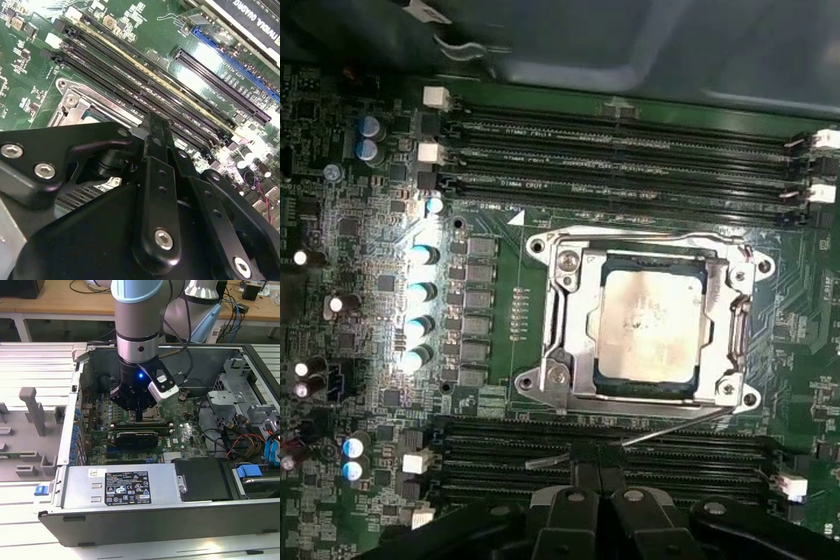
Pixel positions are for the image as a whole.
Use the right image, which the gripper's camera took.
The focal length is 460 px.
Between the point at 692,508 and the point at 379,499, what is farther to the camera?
the point at 379,499

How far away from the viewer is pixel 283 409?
18.7 cm

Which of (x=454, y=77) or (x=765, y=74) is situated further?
(x=454, y=77)

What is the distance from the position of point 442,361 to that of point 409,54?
0.118 m

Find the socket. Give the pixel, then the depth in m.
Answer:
(546, 386), 0.187 m

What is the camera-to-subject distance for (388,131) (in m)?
0.185

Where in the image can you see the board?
[336, 232]

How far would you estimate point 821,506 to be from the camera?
0.197 meters

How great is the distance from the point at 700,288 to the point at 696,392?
43mm

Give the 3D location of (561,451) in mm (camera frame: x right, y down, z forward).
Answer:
(1, 70, 188)

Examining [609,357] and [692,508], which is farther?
[609,357]

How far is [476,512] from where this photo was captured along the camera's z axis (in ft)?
0.336

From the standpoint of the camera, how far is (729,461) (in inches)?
7.55

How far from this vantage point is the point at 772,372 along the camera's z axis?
7.64 inches

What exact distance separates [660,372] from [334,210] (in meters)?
0.146

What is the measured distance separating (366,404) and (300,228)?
7.6 centimetres

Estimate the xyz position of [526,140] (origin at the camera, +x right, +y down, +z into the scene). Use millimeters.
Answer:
(-13, -55, 183)

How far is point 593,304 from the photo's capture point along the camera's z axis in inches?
7.22

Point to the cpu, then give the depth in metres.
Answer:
(648, 322), 0.183 metres

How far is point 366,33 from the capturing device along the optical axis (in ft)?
0.511
